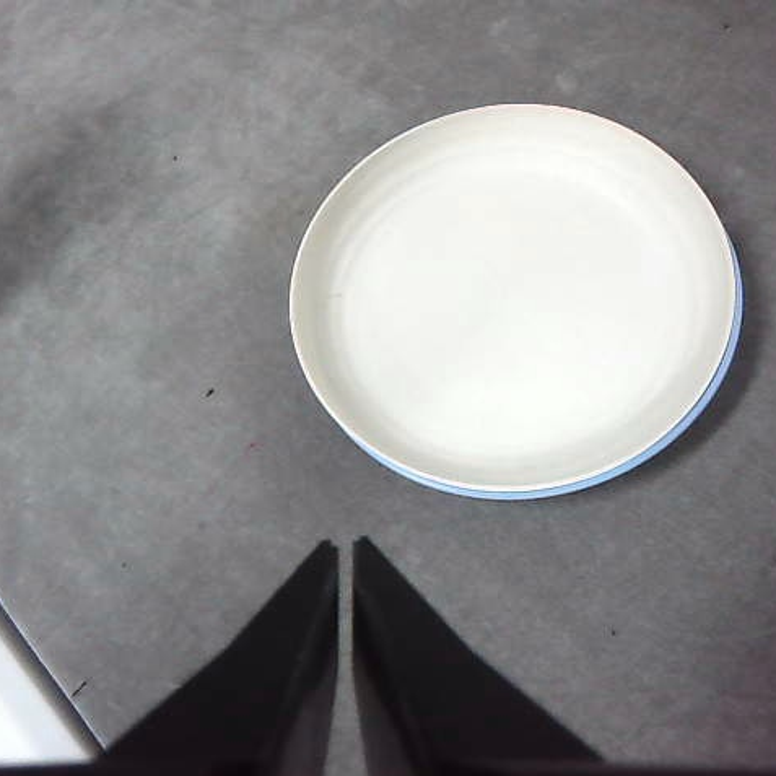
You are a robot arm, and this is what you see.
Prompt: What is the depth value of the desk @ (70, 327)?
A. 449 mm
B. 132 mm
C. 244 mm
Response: A

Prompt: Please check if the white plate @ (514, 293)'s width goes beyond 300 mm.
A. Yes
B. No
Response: B

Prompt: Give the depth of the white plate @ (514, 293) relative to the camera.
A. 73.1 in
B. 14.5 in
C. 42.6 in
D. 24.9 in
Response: B

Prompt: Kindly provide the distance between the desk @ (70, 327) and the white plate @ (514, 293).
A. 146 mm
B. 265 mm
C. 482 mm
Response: B

